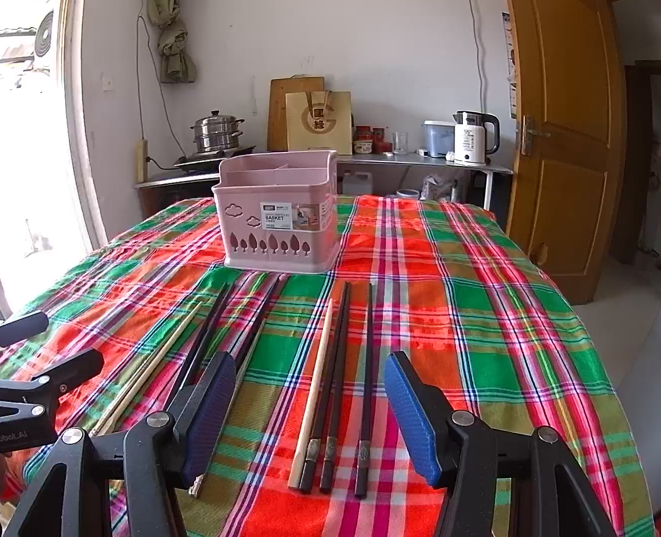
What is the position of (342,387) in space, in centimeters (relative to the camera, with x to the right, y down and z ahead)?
(1.0, 8.8, 21.8)

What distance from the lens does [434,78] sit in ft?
4.581

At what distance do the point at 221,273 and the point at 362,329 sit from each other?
200 mm

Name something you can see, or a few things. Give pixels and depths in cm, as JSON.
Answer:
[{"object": "brown paper bag", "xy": [318, 121], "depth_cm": 135.5}, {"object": "steamer pot", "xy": [213, 127], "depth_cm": 136.9}, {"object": "white kettle", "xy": [474, 137], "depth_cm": 111.1}]

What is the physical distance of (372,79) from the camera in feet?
4.778

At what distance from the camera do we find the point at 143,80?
124.1 cm

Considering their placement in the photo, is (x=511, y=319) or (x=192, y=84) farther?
(x=192, y=84)

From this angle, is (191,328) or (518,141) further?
(518,141)

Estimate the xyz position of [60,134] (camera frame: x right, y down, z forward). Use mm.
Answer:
(-1256, -667, 936)

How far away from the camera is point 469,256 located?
0.406 m

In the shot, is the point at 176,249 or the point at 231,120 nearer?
the point at 176,249

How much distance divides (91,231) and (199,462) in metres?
1.631

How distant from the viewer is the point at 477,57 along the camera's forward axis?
128.9 centimetres

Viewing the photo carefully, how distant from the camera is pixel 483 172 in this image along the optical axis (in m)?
1.174

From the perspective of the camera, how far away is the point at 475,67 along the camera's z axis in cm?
131.8

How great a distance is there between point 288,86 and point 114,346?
5.461 feet

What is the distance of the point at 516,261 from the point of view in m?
0.387

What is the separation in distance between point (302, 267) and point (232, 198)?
12.2 cm
